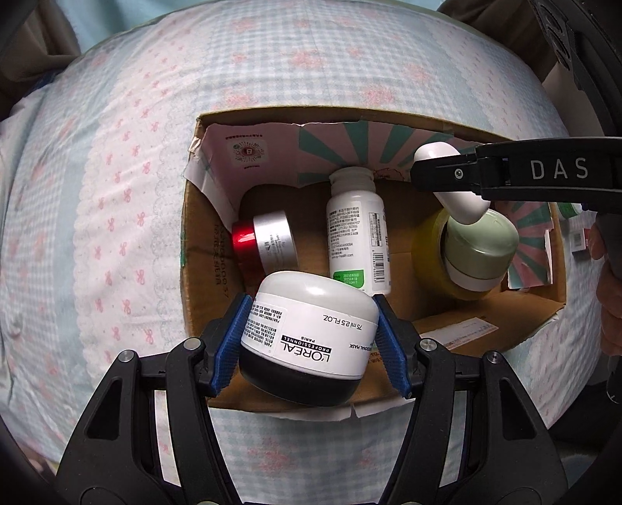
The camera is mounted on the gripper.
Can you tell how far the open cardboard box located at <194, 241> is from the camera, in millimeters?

Around 119 millimeters.

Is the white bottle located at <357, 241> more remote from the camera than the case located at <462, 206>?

Yep.

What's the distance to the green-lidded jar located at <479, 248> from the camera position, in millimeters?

It's about 146 millimeters away.

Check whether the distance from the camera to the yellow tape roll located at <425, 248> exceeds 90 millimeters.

Yep.

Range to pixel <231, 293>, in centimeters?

Looks like 16.1 centimeters.

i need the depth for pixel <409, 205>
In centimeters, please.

Pixel <409, 205> sits about 22.3 centimeters away.

